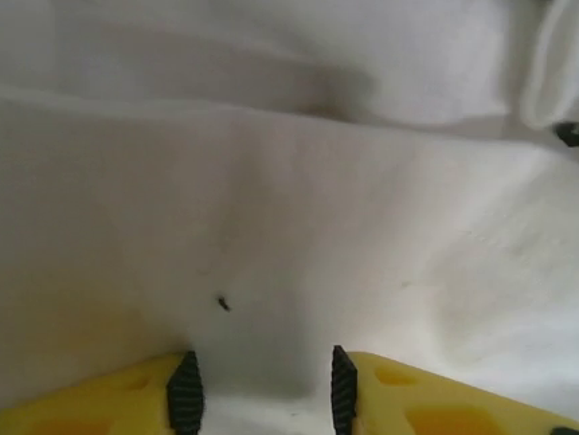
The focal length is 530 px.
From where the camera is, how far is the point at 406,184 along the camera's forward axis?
100 millimetres

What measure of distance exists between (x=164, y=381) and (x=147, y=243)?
0.068 feet

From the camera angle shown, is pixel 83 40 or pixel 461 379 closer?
pixel 83 40

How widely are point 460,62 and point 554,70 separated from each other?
0.021m

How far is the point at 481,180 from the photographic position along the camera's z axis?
4.18 inches

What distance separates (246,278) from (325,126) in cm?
2.9

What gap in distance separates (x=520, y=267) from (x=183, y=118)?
0.268 feet

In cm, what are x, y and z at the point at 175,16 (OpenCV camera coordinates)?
(-1.7, -2.9, 7.4)

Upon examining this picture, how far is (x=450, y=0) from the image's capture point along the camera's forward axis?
0.093 m

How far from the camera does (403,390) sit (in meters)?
0.078

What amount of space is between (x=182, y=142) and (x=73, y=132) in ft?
0.052

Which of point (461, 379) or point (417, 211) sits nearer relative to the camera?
point (417, 211)

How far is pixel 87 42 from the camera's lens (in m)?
0.069

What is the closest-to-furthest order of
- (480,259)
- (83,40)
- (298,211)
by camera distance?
(83,40) < (298,211) < (480,259)

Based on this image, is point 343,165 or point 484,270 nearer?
point 343,165

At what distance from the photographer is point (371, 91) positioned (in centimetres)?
9.1

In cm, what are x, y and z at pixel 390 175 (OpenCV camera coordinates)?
(1.8, -0.8, 9.8)

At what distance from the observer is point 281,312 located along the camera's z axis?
97 millimetres

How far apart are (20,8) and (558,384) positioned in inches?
5.80

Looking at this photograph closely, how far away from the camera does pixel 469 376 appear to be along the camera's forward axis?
12.6 centimetres

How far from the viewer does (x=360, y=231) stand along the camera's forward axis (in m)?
0.100

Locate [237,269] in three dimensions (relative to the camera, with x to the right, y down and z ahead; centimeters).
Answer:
(-0.9, 0.9, 9.0)

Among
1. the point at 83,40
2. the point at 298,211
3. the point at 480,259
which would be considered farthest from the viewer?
the point at 480,259
